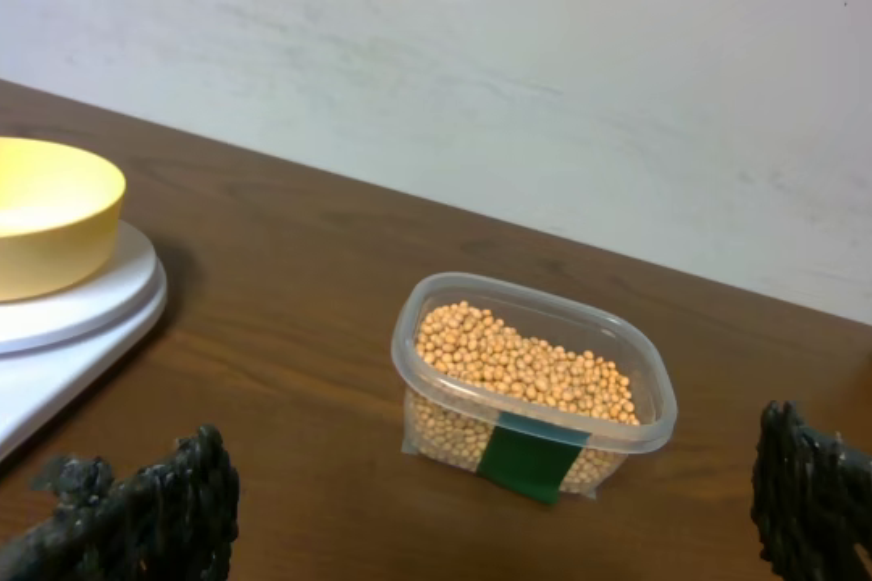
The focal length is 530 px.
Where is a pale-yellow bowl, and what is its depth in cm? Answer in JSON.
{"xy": [46, 188], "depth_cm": 31.7}
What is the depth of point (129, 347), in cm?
29.5
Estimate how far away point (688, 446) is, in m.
0.368
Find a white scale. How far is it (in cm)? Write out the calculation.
Location: (50, 339)
Endpoints: (6, 302), (81, 389)
Apparent span = √((81 − 6)² + (389 − 302)²) = 115 px
Physical span ≈ 5.8 cm
Depth = focal length × physical span / apparent span = 530 × 5.8 / 115 = 26.7 cm
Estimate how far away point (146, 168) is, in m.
0.507
